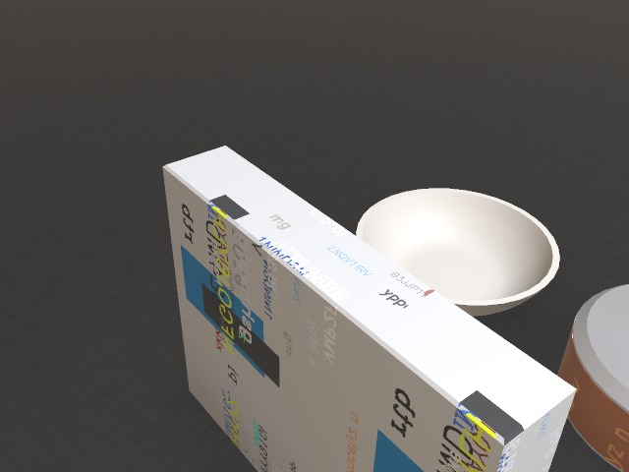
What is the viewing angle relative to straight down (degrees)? 55
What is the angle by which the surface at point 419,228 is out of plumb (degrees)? 47
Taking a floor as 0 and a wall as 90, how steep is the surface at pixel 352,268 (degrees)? 0
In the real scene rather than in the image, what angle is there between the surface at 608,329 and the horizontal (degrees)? 0
